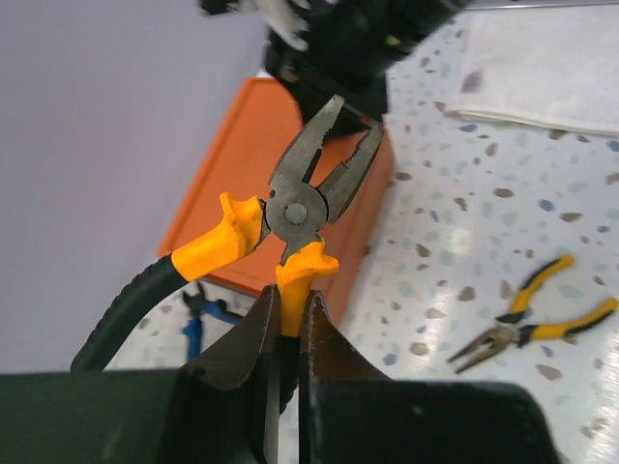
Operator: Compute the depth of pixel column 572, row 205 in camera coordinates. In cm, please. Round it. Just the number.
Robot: 40
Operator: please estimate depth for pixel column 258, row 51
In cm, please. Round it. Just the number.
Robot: 71
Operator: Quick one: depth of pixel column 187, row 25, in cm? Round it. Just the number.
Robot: 56
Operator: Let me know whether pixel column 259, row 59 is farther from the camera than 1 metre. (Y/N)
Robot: N
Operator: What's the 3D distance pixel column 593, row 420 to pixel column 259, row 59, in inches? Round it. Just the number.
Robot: 30
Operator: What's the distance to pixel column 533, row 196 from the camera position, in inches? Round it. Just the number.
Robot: 17
